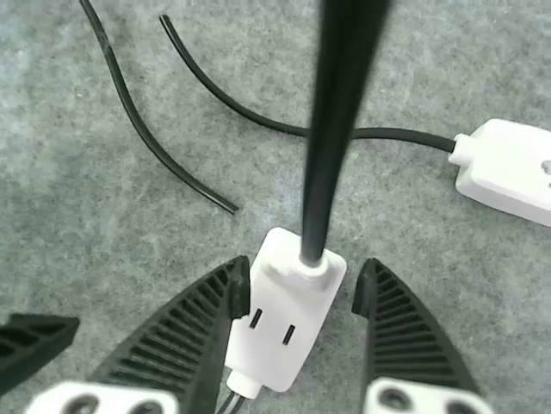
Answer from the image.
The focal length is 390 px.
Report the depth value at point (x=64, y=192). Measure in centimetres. 15.0 centimetres, roughly.
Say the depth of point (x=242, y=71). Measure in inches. Maybe 6.5 inches.
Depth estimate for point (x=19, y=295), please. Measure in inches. That's 5.6 inches.
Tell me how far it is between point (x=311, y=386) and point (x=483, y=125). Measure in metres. 0.120 metres
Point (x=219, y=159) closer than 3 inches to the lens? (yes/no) no
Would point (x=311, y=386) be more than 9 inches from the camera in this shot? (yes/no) no
